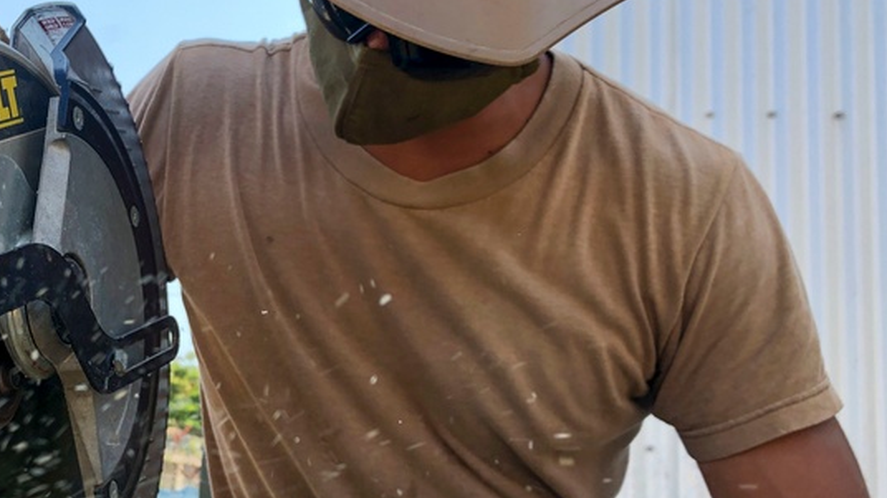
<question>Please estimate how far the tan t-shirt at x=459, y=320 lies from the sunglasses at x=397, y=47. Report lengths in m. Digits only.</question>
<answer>0.25</answer>
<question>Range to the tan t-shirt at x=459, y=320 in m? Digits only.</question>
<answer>1.43</answer>
